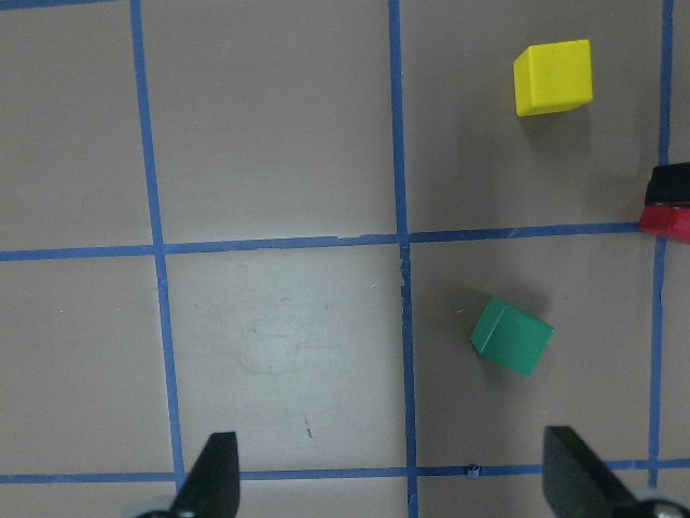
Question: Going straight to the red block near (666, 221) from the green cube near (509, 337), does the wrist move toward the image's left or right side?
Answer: right

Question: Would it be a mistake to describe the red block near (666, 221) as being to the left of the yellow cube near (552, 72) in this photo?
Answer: yes

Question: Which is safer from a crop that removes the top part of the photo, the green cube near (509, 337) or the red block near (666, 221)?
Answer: the green cube

